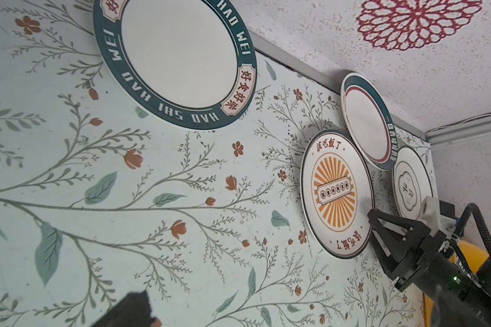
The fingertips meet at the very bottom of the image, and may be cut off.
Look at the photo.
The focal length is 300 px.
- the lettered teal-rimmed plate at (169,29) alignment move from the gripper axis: left: 0.124 m; up: 0.041 m
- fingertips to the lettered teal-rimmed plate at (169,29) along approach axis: 0.279 m
